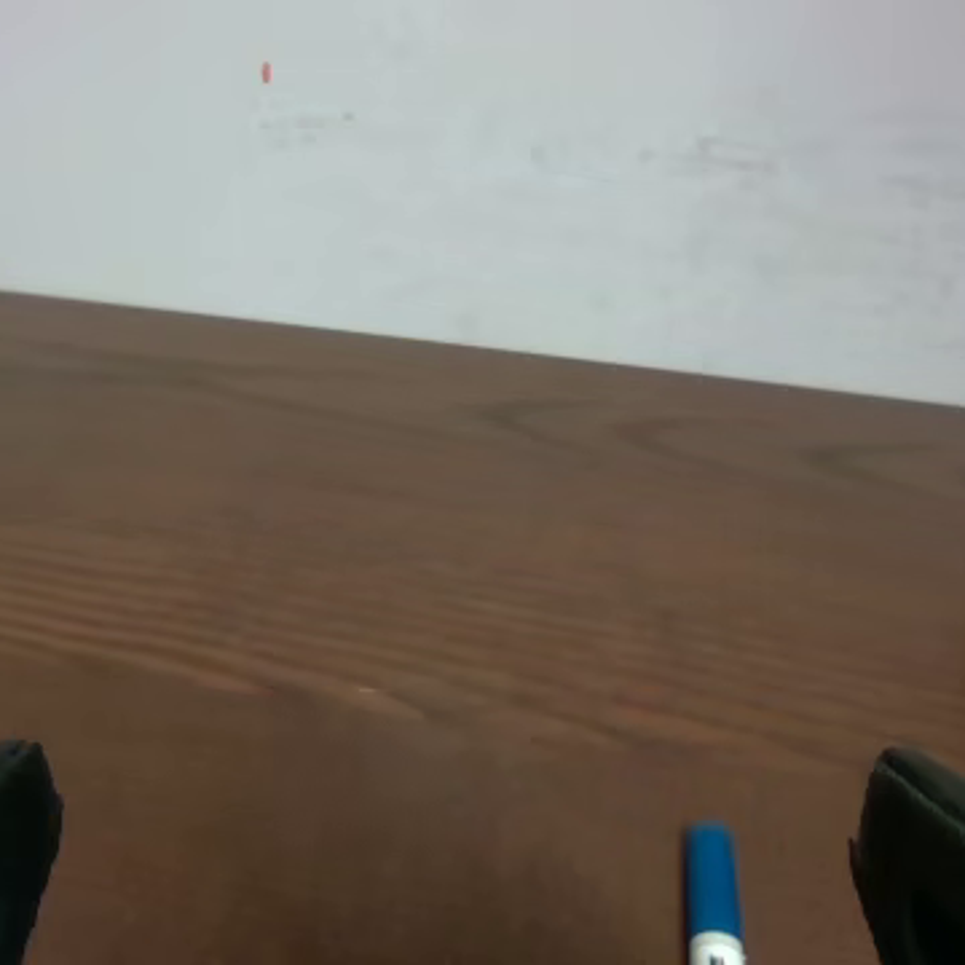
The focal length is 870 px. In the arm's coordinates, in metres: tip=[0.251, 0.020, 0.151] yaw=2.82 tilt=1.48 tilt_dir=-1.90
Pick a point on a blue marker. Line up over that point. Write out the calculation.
Blue marker: at (709, 856)
Going straight down, the gripper lands: below the image
Gap right in the image: about 0.095 m
Gap up in the image: about 0.108 m
Image right, in the arm's axes = (cos(yaw), sin(yaw)) = (cos(2.82), sin(2.82)) = (-0.949, 0.316)
Image up, in the arm's axes = (-sin(yaw), cos(yaw)) = (-0.316, -0.949)
Move = gap right * image right + gap up * image up = 0.095 * (-0.949, 0.316) + 0.108 * (-0.316, -0.949) = (-0.124, -0.072) m
Goal = tip + move = (0.251, 0.020) + (-0.124, -0.072) = (0.127, -0.052) m
Distance to move = sqrt((-0.124)^2 + (-0.072)^2) = 0.143 m
Lined up already (within 0.02 m)? 0.143 >= 0.02, so no
